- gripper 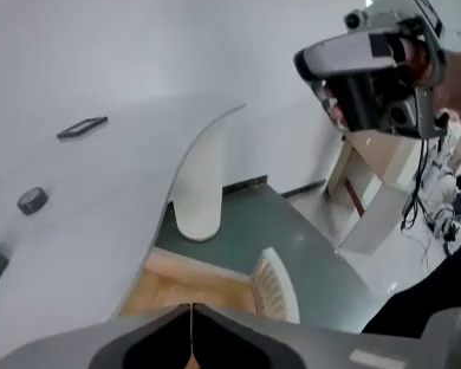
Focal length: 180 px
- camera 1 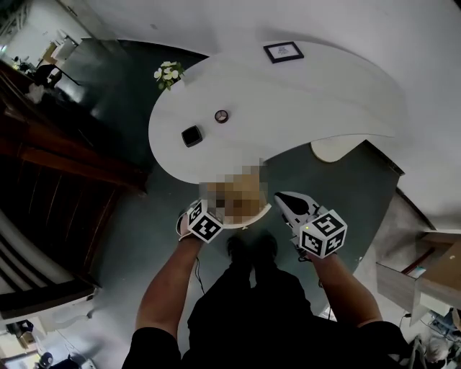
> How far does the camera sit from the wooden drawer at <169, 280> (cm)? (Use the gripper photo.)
33.6 centimeters.
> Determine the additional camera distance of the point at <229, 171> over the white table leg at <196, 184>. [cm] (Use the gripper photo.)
50.1 centimeters.
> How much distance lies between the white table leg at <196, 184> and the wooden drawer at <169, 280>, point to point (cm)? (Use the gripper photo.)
56.3 centimeters.
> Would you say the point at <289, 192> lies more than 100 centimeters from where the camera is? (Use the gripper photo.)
Yes.
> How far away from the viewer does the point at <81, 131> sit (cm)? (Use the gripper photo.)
42.0 centimeters.
